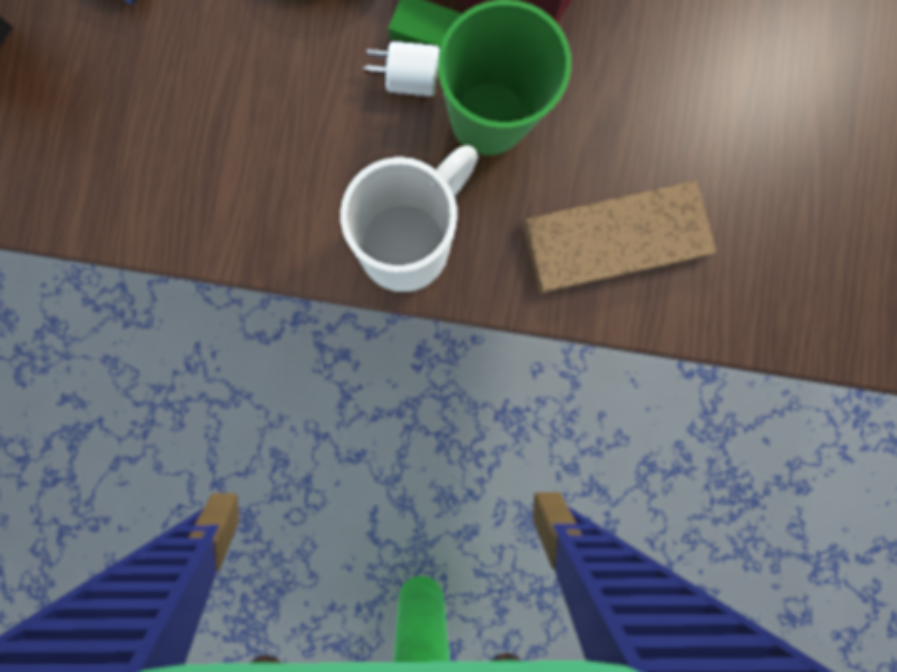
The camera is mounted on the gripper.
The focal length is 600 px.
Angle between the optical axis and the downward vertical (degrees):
3
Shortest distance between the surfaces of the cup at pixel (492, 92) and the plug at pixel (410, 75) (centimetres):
1.2
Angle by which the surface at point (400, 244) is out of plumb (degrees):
90
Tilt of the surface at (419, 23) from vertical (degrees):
90
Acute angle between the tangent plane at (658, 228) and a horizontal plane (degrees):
0
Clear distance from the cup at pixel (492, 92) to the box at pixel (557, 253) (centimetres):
5.3
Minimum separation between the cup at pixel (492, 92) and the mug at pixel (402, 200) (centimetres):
1.2
